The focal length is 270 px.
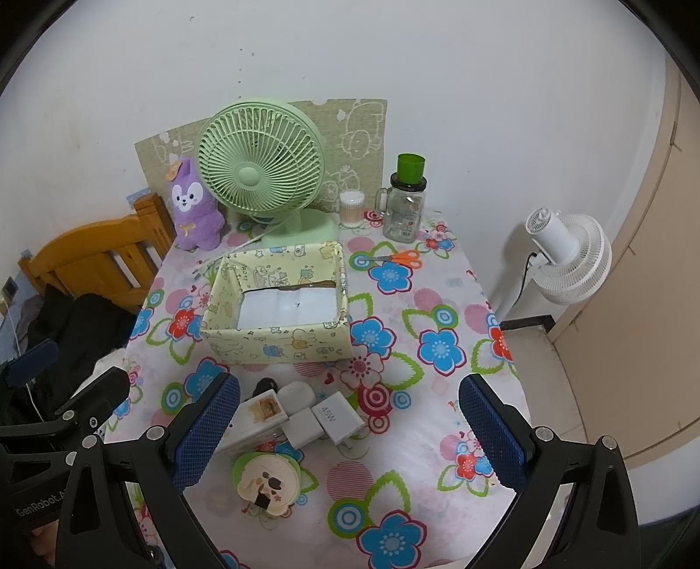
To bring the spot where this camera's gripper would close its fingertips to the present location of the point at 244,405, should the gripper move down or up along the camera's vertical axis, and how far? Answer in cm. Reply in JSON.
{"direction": "down", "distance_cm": 9.5}

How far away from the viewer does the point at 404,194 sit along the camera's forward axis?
18.80 inches

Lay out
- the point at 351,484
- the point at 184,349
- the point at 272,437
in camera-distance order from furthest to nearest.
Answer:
the point at 184,349 → the point at 272,437 → the point at 351,484

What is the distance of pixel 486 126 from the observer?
479mm

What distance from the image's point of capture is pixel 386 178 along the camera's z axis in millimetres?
594

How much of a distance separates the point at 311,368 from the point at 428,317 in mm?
209

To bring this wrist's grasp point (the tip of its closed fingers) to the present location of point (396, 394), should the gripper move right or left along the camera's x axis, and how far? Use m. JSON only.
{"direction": "right", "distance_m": 0.067}

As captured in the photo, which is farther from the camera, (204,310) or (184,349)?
(204,310)

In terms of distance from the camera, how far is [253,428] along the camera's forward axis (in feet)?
0.92

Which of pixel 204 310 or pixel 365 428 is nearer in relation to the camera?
pixel 365 428

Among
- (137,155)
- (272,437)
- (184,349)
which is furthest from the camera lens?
(137,155)

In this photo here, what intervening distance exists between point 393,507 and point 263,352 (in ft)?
0.88

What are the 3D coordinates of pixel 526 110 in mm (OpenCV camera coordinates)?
(443, -466, 430)

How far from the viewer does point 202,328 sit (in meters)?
0.32

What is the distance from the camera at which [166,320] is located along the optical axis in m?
0.44

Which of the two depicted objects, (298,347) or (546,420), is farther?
(546,420)

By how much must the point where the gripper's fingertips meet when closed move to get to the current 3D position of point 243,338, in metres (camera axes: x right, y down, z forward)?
(-0.133, 0.012, 0.190)

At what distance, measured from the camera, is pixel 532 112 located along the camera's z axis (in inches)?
16.89

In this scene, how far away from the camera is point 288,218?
526mm

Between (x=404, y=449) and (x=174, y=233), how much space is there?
72.9cm

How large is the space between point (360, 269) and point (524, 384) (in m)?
1.12

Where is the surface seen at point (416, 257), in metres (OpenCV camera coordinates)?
(0.141, -0.087, 0.536)

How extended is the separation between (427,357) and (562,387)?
124.3cm

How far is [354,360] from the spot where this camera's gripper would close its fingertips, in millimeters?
270

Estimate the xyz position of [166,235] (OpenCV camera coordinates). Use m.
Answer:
(-0.480, -0.169, 0.579)

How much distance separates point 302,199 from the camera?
0.42 meters

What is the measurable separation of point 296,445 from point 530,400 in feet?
4.04
